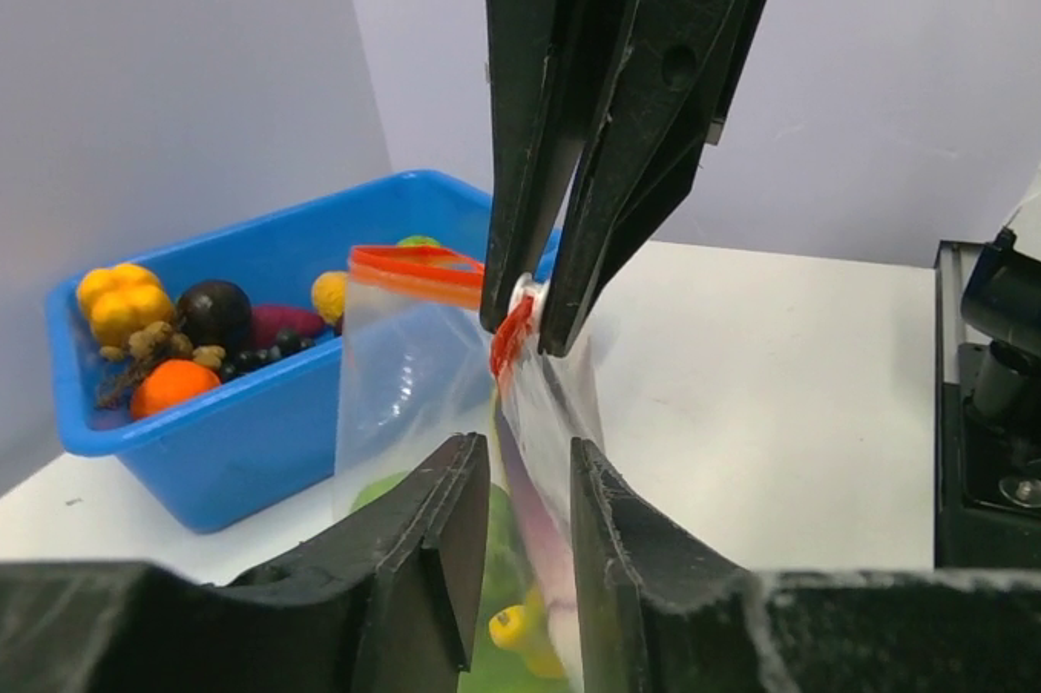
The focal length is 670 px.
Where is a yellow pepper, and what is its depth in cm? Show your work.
Pixel: (124, 302)
Edge pixels: (103, 269), (139, 330)
Apparent span = √((139 − 103)² + (330 − 269)²) = 71 px
Real span ≈ 5.9 cm
Depth = focal length × real span ÷ apparent span = 670 × 5.9 ÷ 71 = 55.7 cm
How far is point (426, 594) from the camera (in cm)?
9.1
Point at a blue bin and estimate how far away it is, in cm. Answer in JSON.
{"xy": [233, 451], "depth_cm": 45.8}
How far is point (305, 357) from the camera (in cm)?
44.7
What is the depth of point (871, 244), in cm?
76.9
